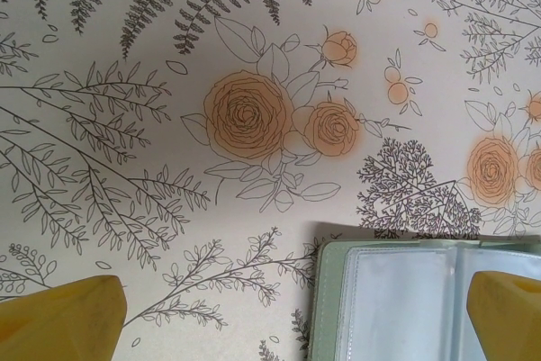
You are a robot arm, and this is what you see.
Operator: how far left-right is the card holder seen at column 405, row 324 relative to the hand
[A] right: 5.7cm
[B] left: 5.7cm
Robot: A
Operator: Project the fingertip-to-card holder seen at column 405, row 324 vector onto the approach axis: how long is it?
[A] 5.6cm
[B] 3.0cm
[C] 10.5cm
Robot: A
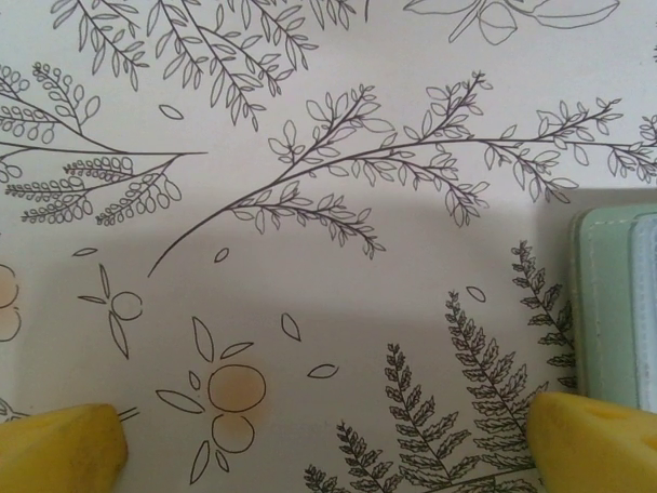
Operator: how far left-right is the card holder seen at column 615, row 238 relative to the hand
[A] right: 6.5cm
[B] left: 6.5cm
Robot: A
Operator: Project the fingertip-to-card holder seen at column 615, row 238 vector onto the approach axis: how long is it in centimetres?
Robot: 1.6cm
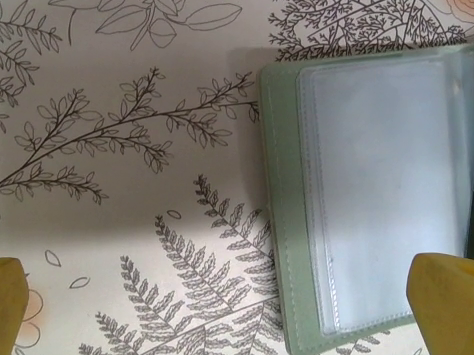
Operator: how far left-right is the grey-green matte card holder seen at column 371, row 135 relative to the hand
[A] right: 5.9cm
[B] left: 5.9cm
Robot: A
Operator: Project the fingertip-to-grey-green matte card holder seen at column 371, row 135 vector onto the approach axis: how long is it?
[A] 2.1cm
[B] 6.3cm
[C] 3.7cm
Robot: B
